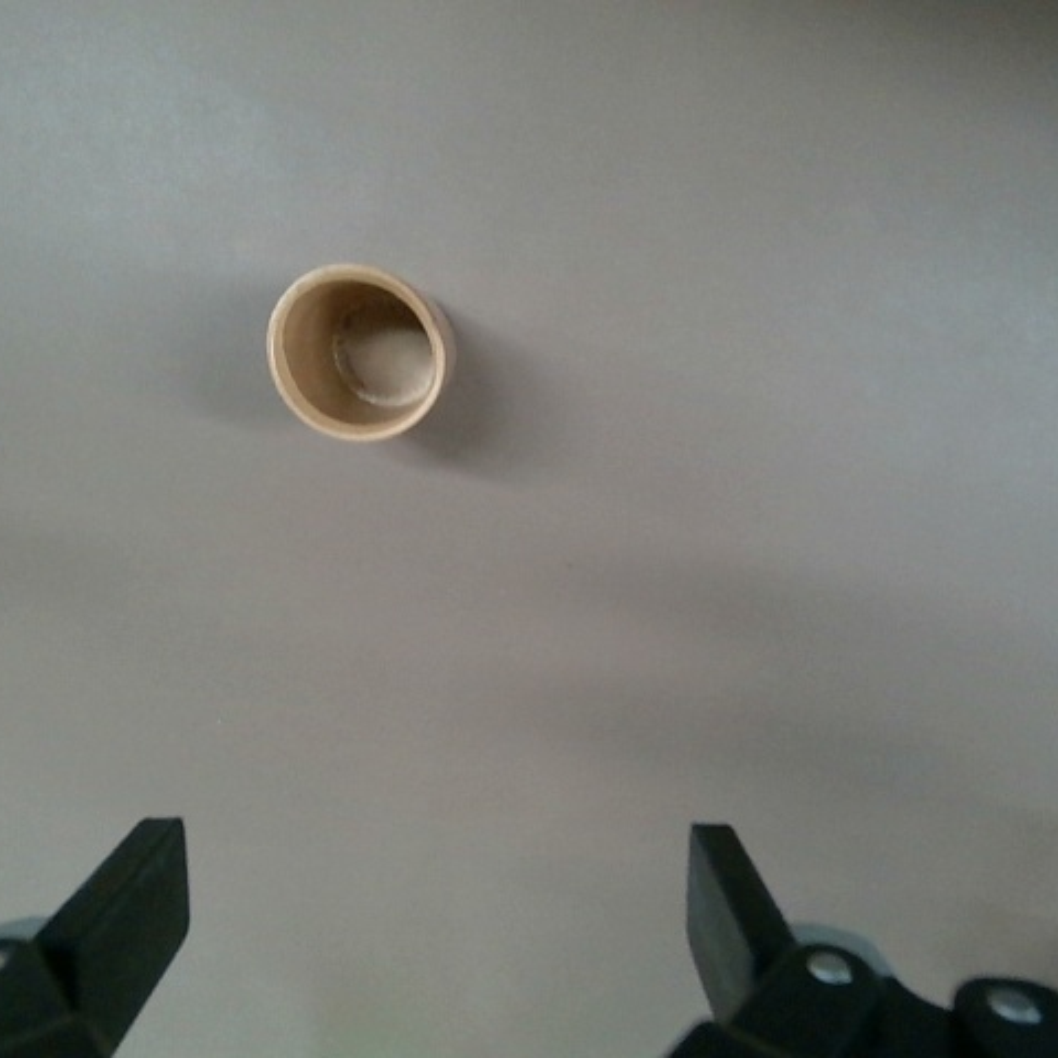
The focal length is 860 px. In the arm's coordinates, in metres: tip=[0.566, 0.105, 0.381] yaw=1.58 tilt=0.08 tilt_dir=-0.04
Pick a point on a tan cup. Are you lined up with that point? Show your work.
Tan cup: at (358, 342)
Spot straight below the gripper: (482, 509)
Error right in the image ≈ -0.072 m
Error up in the image ≈ 0.105 m
Image right, in the arm's axes = (cos(yaw), sin(yaw)) = (cos(1.58), sin(1.58)) = (-0.009, 1.000)
Image up, in the arm's axes = (-sin(yaw), cos(yaw)) = (-1.000, -0.009)
Move = error right × image right + error up × image up = -0.072 × (-0.009, 1.000) + 0.105 × (-1.000, -0.009) = (-0.104, -0.073) m
Target = tip + move = (0.566, 0.105) + (-0.104, -0.073) = (0.462, 0.032) m
Distance to move = √((-0.104)² + (-0.073)²) = 0.127 m
Lined up (within 0.02 m)? 0.127 ≥ 0.02, so no
